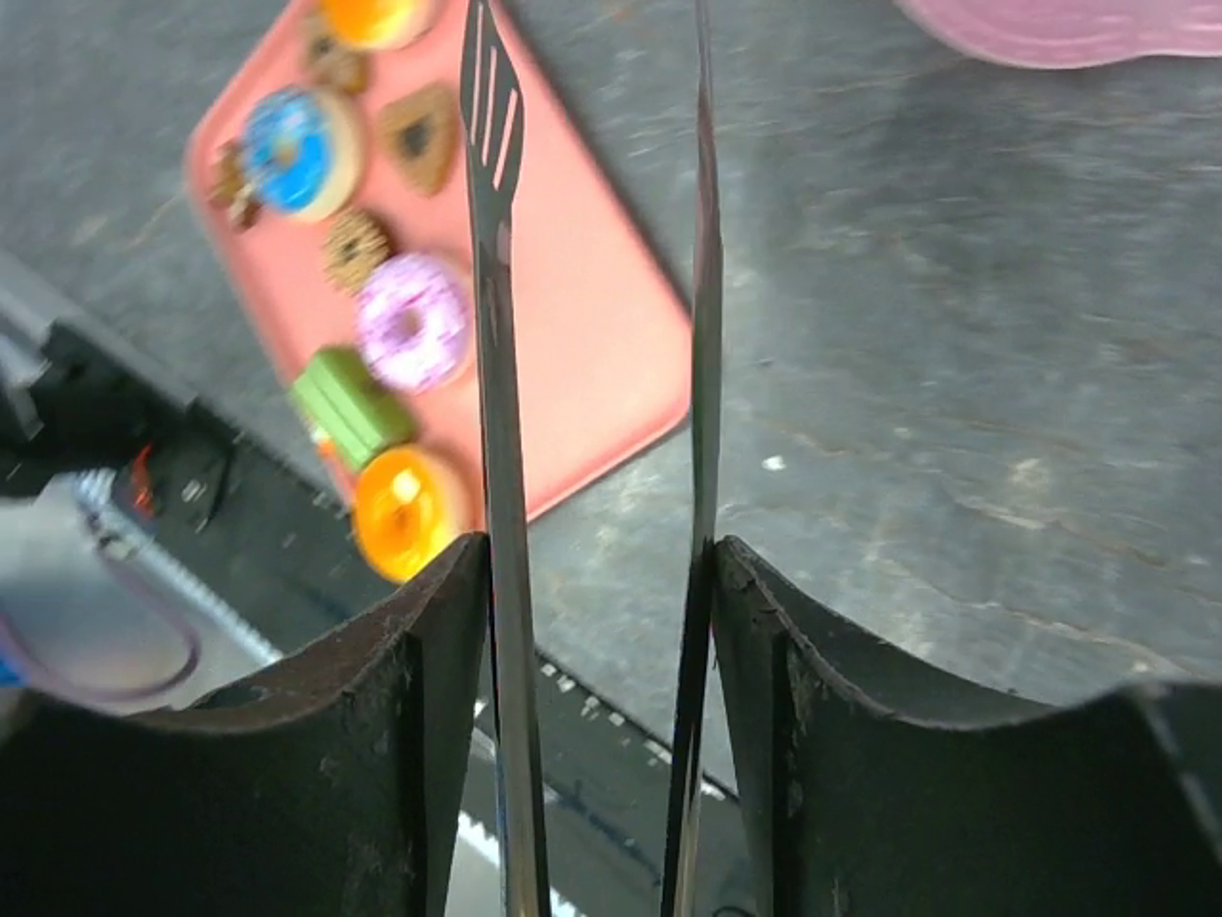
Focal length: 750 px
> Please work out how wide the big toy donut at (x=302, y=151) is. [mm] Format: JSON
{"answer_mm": 66}
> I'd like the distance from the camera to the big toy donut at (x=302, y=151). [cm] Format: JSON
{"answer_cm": 38.3}
